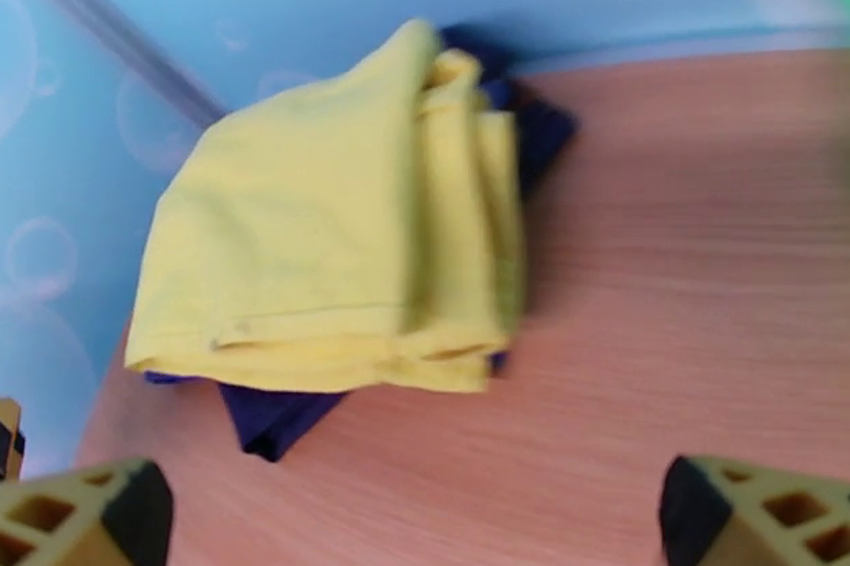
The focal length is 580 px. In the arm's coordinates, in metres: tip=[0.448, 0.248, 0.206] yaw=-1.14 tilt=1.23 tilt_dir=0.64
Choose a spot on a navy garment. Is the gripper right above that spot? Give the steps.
Navy garment: at (269, 417)
Going straight down, the gripper lands at: (638, 547)
Offset right in the picture ≈ -0.234 m
Offset up in the picture ≈ 0.111 m
Picture right, in the arm's axes = (cos(yaw), sin(yaw)) = (cos(-1.14), sin(-1.14)) = (0.418, -0.909)
Picture up, in the arm's axes = (-sin(yaw), cos(yaw)) = (0.909, 0.418)
Move = offset right × picture right + offset up × picture up = -0.234 × (0.418, -0.909) + 0.111 × (0.909, 0.418) = (0.003, 0.259) m
New position = tip + move = (0.448, 0.248) + (0.003, 0.259) = (0.451, 0.507) m
Distance to move = √(0.003² + 0.259²) = 0.259 m
Lined up (within 0.02 m)? 0.259 ≥ 0.02, so no
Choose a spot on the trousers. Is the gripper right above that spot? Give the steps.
Trousers: at (323, 238)
Going straight down, the gripper lands at: (638, 547)
Offset right in the picture ≈ -0.134 m
Offset up in the picture ≈ 0.184 m
Picture right, in the arm's axes = (cos(yaw), sin(yaw)) = (cos(-1.14), sin(-1.14)) = (0.418, -0.909)
Picture up, in the arm's axes = (-sin(yaw), cos(yaw)) = (0.909, 0.418)
Move = offset right × picture right + offset up × picture up = -0.134 × (0.418, -0.909) + 0.184 × (0.909, 0.418) = (0.111, 0.199) m
New position = tip + move = (0.448, 0.248) + (0.111, 0.199) = (0.559, 0.447) m
Distance to move = √(0.111² + 0.199²) = 0.228 m
Lined up (within 0.02 m)? 0.228 ≥ 0.02, so no
